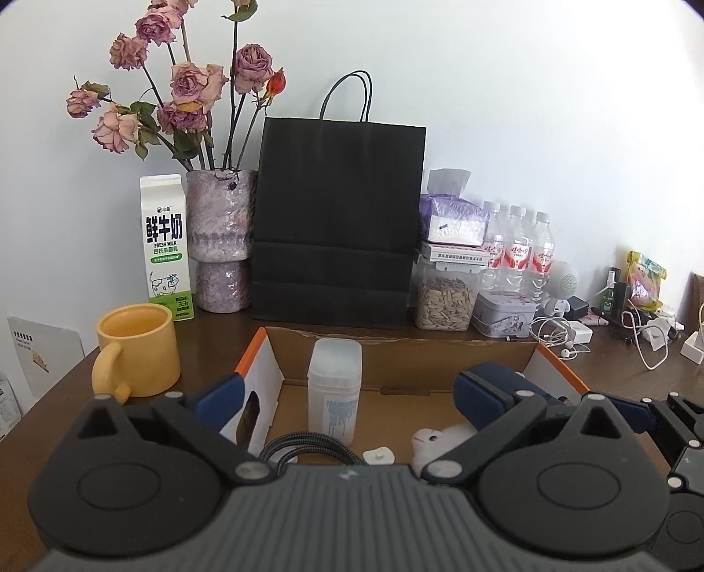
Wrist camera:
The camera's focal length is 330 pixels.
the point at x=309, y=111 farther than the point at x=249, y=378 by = 26.0 centimeters
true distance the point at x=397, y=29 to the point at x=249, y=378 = 64.6 centimeters
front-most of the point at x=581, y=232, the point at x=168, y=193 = The point at x=168, y=193
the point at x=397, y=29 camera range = 47.8 centimeters
